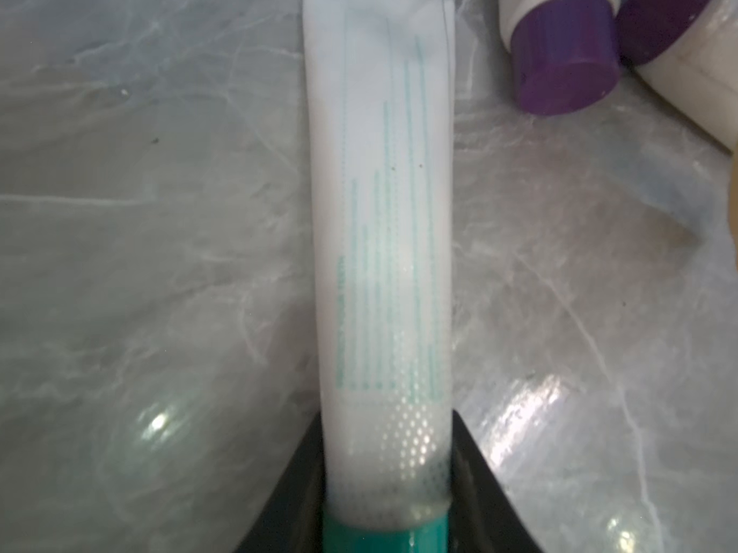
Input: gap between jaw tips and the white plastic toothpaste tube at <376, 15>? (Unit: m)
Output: 0.112
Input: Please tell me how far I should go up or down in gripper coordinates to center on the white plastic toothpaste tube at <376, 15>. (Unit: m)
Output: 0.092 up
